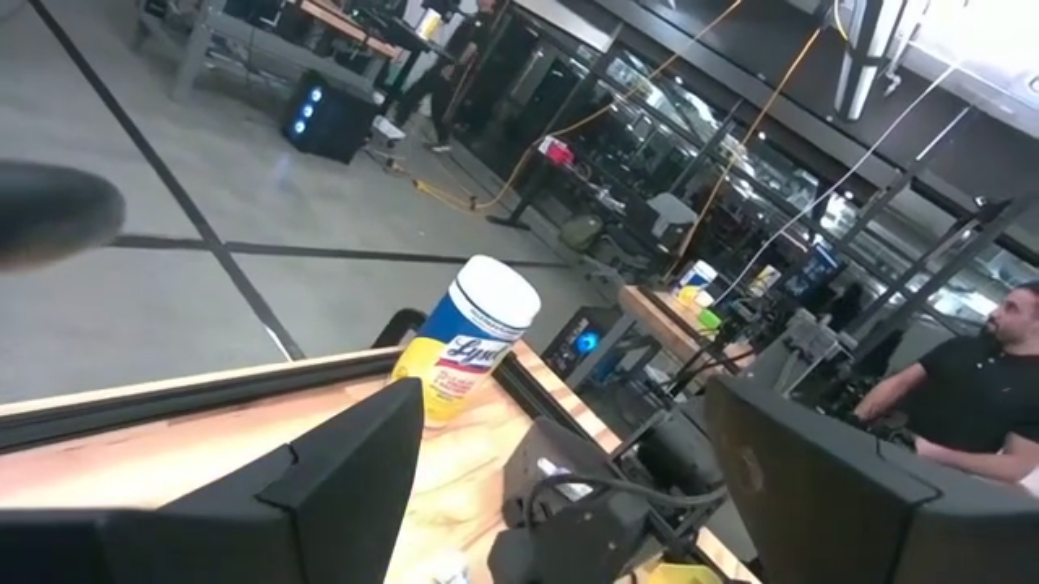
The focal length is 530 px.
how wide the white lid at [499, 291] is?
Somewhere near 4.1 inches.
At what distance from the camera does the white lid at [499, 291] appear?
Roughly 24.8 inches from the viewpoint.
